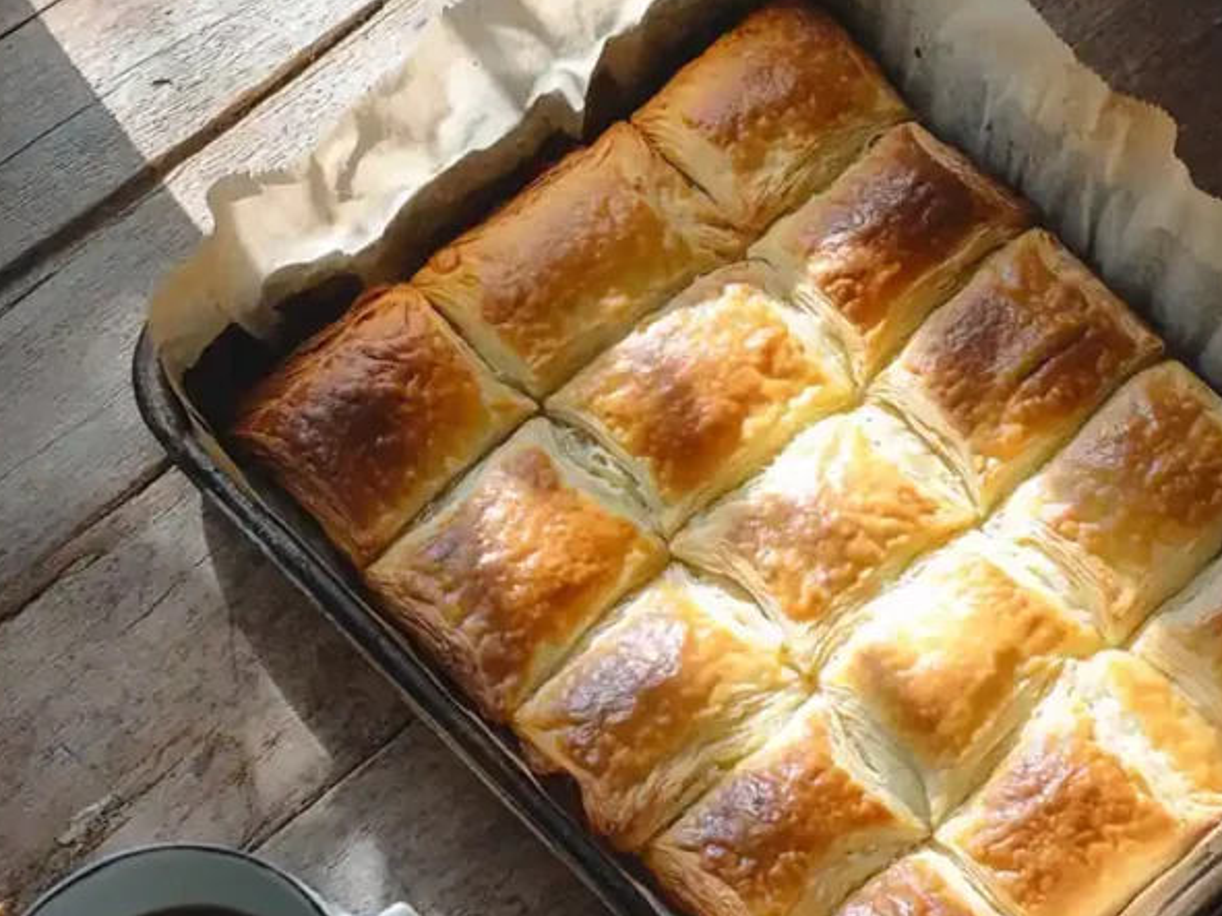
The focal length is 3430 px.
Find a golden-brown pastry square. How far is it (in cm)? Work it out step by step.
Position in the image: (573, 259)
Opposite edges: (457, 331), (691, 187)
Span in pixels = sqrt((691 - 457)^2 + (331 - 187)^2) = 275 px
Real span ≈ 7.2 cm
Depth = focal length * real span / span in pixels = 3430 * 7.2 / 275 = 89.8 cm
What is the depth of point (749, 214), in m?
0.92
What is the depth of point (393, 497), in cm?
88.2
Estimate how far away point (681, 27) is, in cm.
94.4
